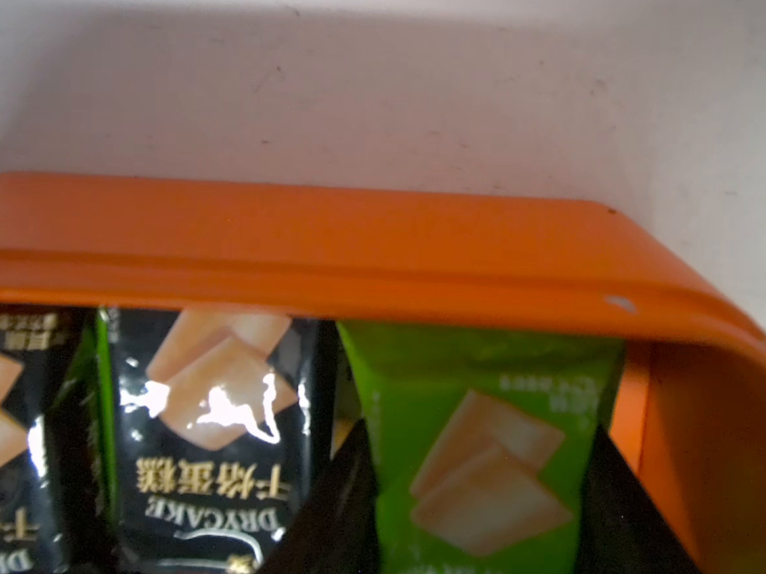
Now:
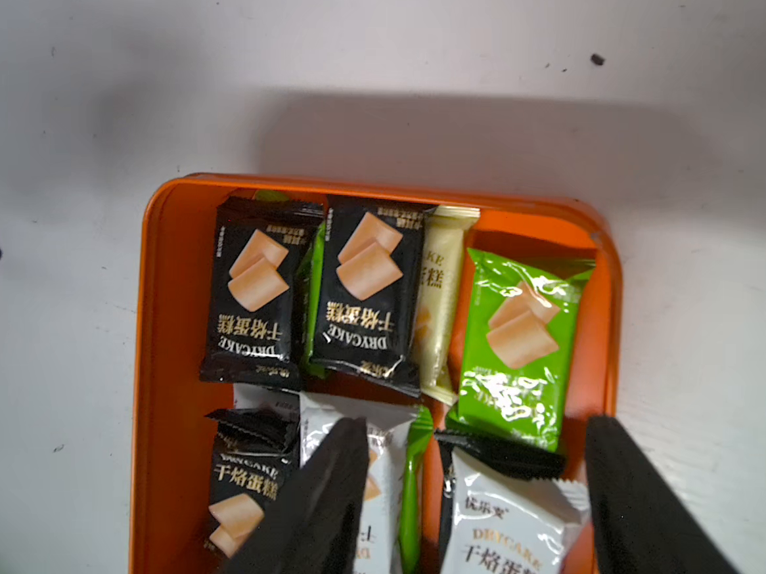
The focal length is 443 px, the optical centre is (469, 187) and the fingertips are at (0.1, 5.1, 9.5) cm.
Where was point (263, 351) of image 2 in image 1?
out of view
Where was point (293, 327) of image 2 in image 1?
[67, 500]
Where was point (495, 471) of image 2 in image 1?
out of view
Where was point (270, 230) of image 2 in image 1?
out of view
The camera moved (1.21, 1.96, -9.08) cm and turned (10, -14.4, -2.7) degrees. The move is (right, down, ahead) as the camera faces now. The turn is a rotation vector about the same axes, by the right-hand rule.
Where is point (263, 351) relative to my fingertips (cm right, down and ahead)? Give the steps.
Match in image 1: out of view, so can't triangulate
Depth ≈ 19.0 cm
Right of the camera ≈ -8.9 cm
Down from the camera ≈ 6.6 cm
Offset = (right, down, depth) − fingertips = (-8.9, 6.6, 19.0) − (0.1, 5.1, 9.5) = (-9.0, 1.5, 9.5) cm
Is that point where the fingertips would close? no
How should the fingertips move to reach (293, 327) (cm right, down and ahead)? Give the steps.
Match in image 1: (67, 500)
Lens distortion: small
Corrected for the turn = (67, 500) rotated by (-10, 14.4, 2.7) degrees = (185, 541)
Shift in y = 541 − 327 = 214 px
Pixels from centre = 541 − 187 = 354 px
Depth = (focal length × move down − pixels from centre × move ahead) / shift = (443 × 1.96 − 354 × (-9.08)) / 214 = (868.28 − (-3214.32)) / 214 = 4082.6 / 214 = 19.1 cm
Right of the camera ≈ -7.6 cm
Down from the camera ≈ 5.6 cm
Offset = (right, down, depth) − fingertips = (-7.6, 5.6, 19.1) − (0.1, 5.1, 9.5) = (-7.7, 0.5, 9.6) cm
Is that point where the fingertips would close? no
